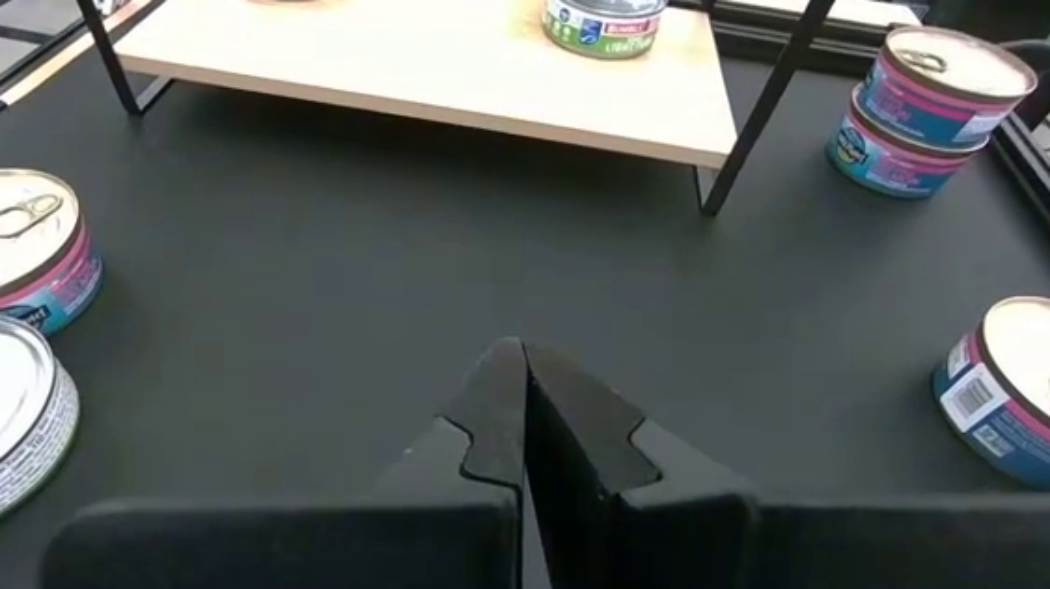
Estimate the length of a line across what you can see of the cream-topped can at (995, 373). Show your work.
True size ≈ 7.5 cm
Endpoints: (995, 304), (995, 466)
Apparent size = 466 - 304 = 162 px
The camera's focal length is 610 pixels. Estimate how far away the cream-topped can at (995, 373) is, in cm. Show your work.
Depth = focal length × true size / apparent size = 610 × 7.5 / 162 = 28.2 cm
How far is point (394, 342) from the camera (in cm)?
30.4
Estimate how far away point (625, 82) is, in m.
0.399
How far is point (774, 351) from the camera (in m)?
0.316
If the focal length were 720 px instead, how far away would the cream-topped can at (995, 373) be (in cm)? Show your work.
Depth = focal length × true size / apparent size = 720 × 7.5 / 162 = 33.3 cm
